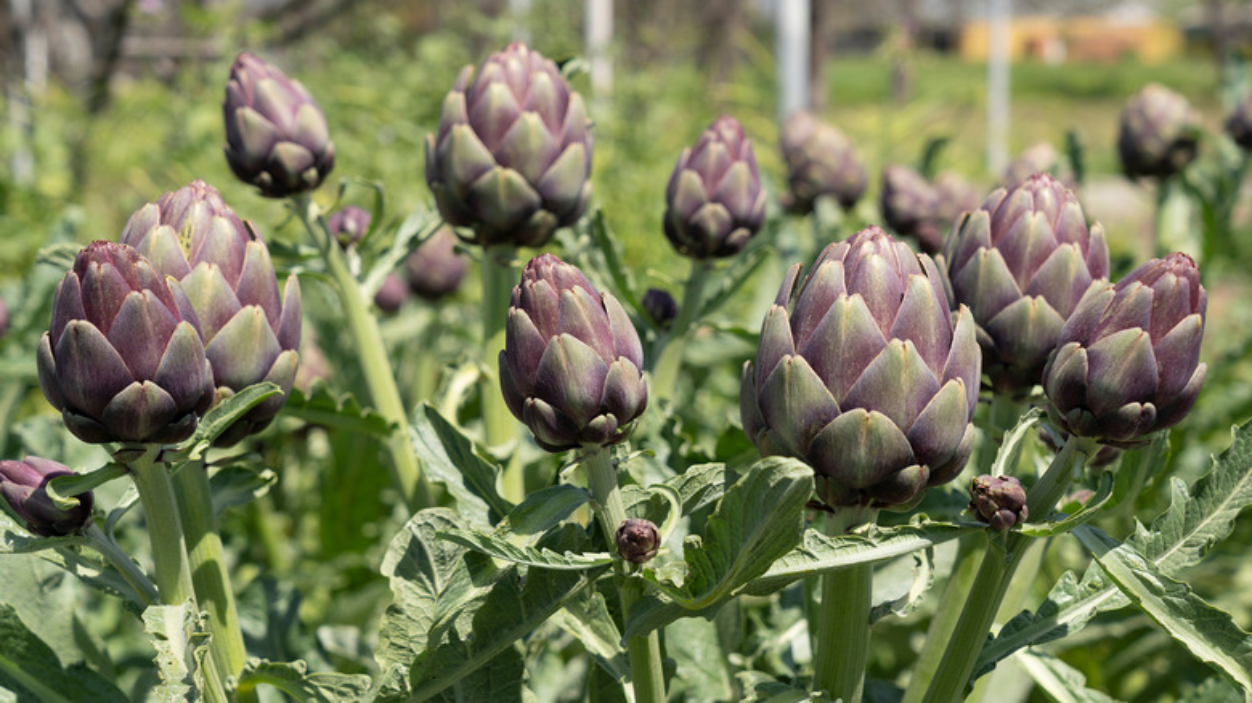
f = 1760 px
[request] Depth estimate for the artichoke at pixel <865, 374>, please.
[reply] 25.8 in
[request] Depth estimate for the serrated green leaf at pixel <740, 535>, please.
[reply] 26.5 in
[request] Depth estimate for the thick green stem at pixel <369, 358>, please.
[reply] 38.2 in
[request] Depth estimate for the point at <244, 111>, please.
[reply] 35.7 in
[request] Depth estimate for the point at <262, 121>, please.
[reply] 35.8 in
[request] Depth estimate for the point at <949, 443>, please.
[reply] 26.2 in
